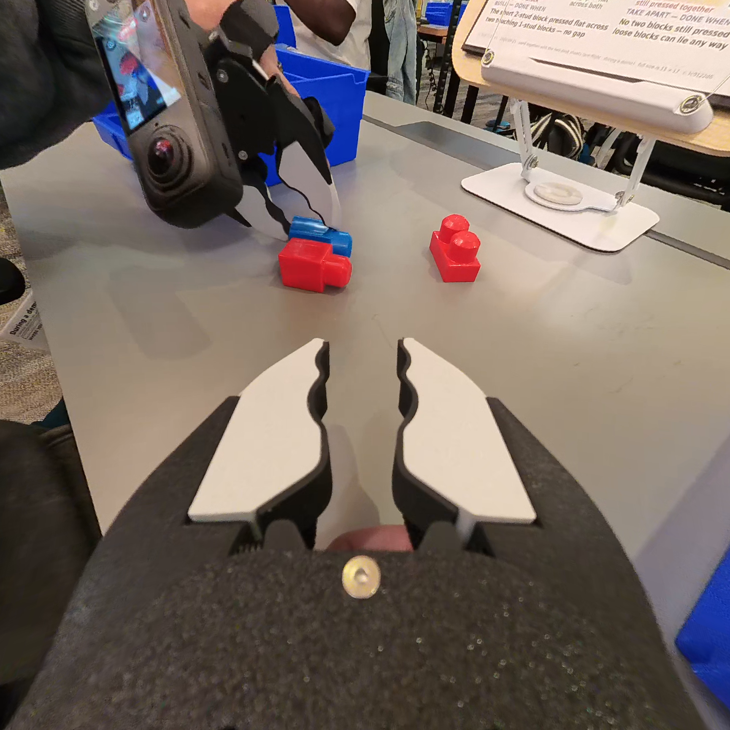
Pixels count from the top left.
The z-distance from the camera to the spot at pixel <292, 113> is nineteen centimetres.
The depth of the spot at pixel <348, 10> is eighty-nine centimetres.
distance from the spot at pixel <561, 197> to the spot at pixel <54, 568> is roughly sixty centimetres
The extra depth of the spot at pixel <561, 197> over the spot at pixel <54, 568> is twenty-three centimetres.
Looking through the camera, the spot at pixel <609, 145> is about one hundred eighty-five centimetres away.
